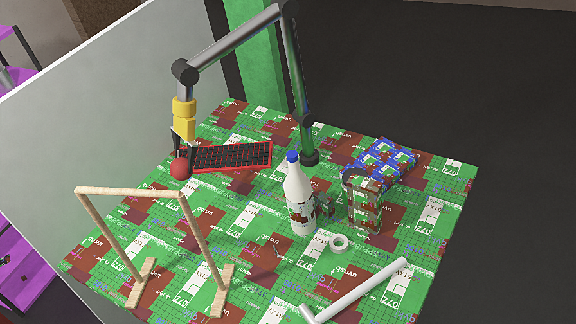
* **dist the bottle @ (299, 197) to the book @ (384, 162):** 0.4m
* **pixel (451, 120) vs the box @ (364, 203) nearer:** the box @ (364, 203)
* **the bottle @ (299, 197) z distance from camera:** 1.2m
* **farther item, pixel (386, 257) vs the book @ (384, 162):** the book @ (384, 162)
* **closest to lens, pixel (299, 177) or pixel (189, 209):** pixel (189, 209)
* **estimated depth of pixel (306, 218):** 1.3m
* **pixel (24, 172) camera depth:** 1.2m
